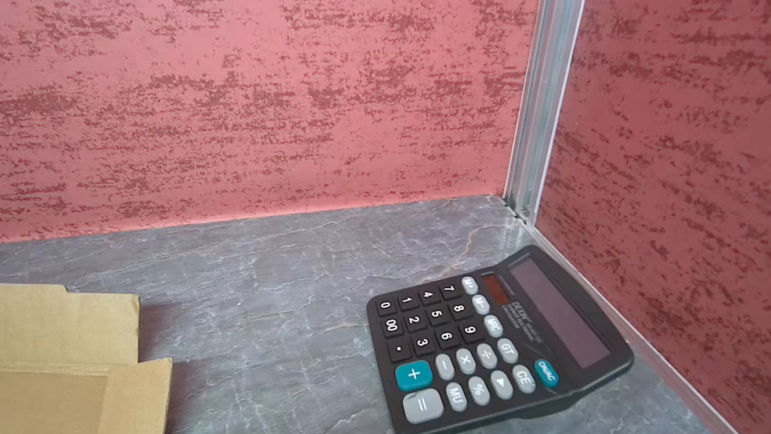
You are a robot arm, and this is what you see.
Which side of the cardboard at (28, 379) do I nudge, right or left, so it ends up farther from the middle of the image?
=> Right.
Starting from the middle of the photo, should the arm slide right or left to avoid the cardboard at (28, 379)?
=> Right.
